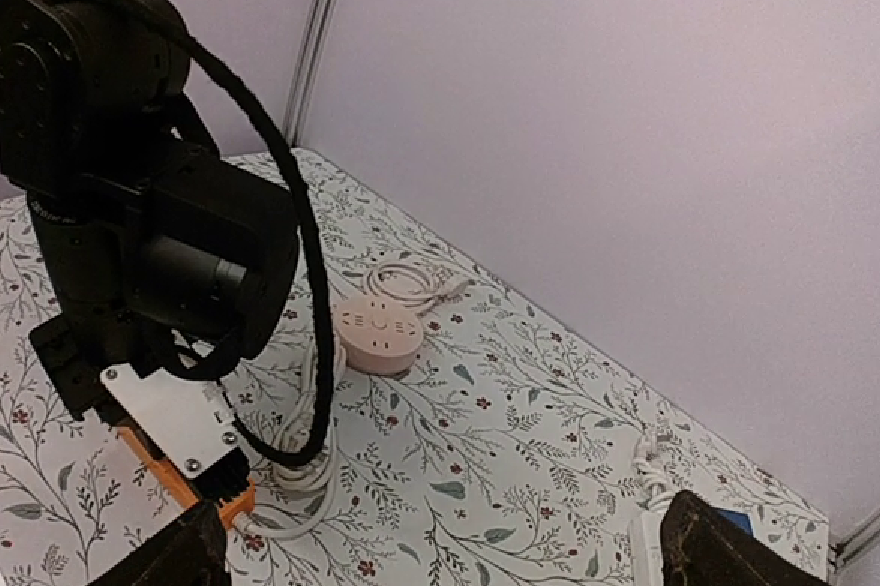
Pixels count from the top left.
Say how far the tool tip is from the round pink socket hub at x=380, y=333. around 45.0 cm
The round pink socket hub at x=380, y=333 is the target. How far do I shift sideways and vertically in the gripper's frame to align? 5.9 cm to the left, then 20.1 cm down
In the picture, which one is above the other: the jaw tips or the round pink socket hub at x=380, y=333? the round pink socket hub at x=380, y=333
